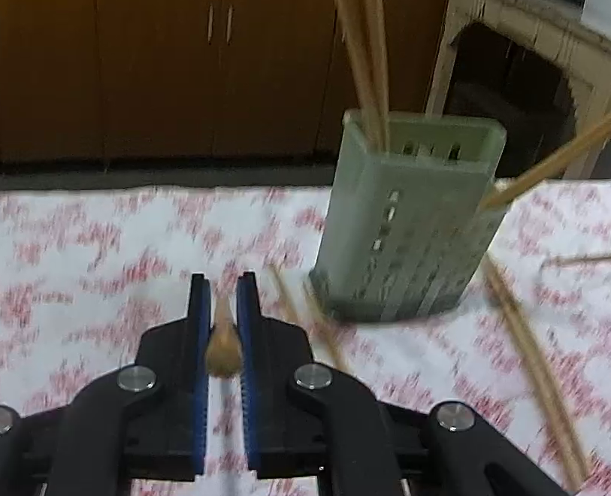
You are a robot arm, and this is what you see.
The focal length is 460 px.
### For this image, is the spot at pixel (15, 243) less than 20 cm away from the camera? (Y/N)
N

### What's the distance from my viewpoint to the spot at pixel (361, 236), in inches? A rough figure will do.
12 in

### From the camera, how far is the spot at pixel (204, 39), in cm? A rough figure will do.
129 cm

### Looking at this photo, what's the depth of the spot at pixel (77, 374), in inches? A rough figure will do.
11 in

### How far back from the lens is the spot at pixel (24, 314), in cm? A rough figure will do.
29 cm

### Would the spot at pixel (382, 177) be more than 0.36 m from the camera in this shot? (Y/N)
N

